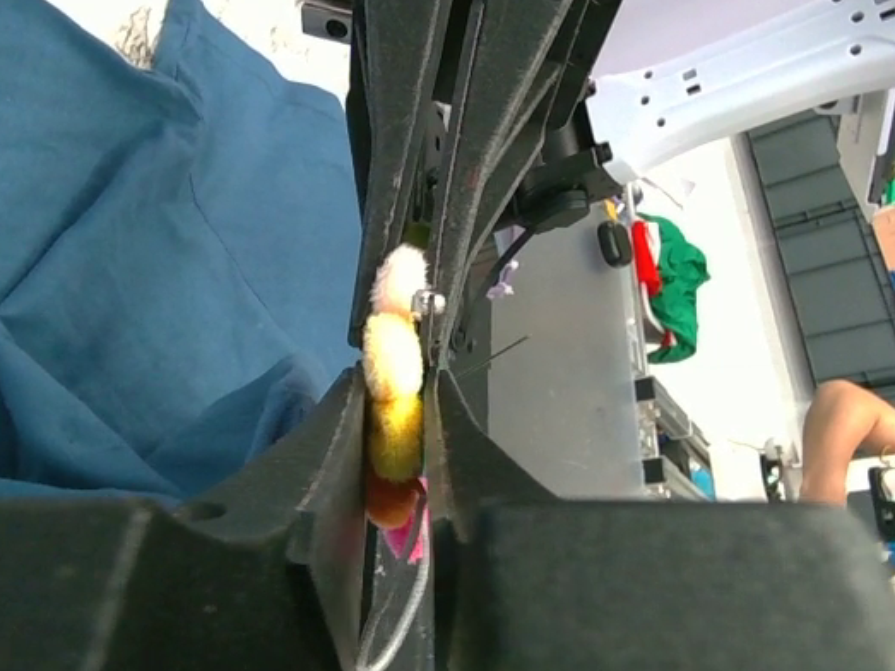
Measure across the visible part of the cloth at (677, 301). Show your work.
Real size ≈ 25.2 cm
Edges: (674, 225), (681, 360)
Apparent size = √((681 − 674)² + (360 − 225)²) = 135 px
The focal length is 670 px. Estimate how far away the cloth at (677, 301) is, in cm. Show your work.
Depth = focal length × real size / apparent size = 670 × 25.2 / 135 = 125.1 cm
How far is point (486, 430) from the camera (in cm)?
52.6
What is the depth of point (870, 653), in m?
0.029
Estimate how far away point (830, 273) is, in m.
2.310
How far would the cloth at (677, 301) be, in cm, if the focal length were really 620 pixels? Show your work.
Depth = focal length × real size / apparent size = 620 × 25.2 / 135 = 115.7 cm
